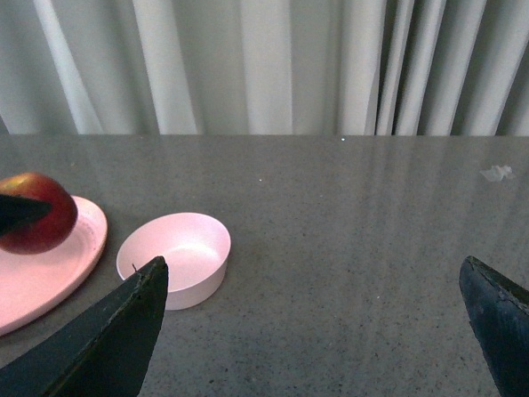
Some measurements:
fingertip-to-bowl located at x=192, y=241 lateral offset (centimeters) = left 12
the plate located at x=36, y=281 approach depth from fingertips (centimeters) = 21
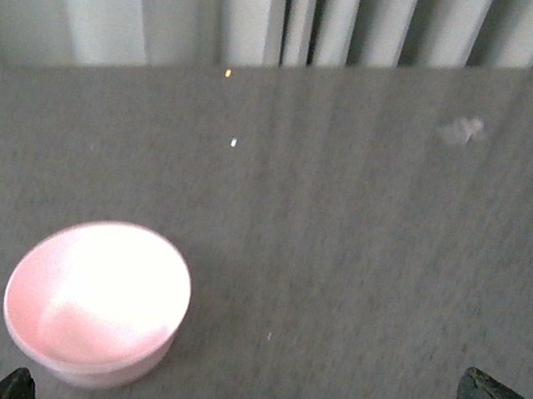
fingertip-to-bowl located at x=95, y=301 lateral offset (centimeters) = left 9
the bowl located at x=95, y=301 approach depth from fingertips (centimeters) = 24
